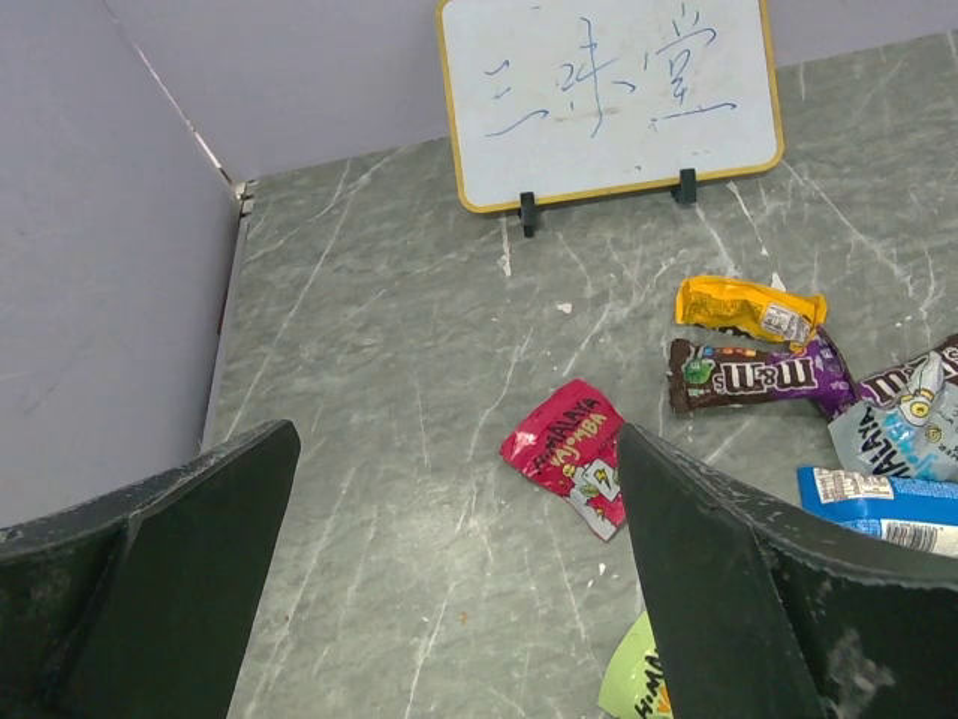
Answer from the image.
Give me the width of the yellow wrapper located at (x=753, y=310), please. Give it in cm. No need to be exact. 4 cm, roughly.
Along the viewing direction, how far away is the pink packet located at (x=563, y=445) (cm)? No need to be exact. Somewhere near 44 cm.
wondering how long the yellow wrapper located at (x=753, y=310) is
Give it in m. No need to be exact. Probably 0.11 m.
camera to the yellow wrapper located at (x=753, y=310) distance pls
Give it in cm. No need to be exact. I'd estimate 45 cm.
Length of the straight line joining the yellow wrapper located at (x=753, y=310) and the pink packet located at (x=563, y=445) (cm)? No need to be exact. About 18 cm apart.
